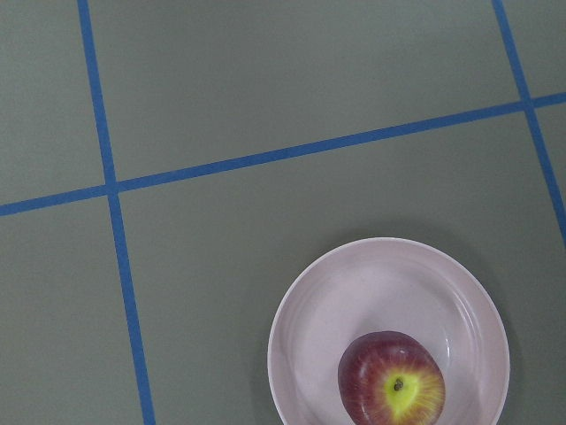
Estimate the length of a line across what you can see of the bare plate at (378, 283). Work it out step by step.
True size: about 19.5 cm
Opposite edges: (271, 331), (504, 331)
Size in pixels = 504 - 271 = 233 px
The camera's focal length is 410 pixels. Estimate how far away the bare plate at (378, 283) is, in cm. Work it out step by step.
Distance from the camera = focal length * true size / size in pixels = 410 * 19.5 / 233 = 34.3 cm
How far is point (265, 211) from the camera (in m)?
0.377
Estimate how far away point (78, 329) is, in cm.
36.2
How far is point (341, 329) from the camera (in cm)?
35.9
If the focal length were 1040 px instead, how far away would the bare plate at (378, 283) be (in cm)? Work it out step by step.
Distance from the camera = focal length * true size / size in pixels = 1040 * 19.5 / 233 = 87.0 cm
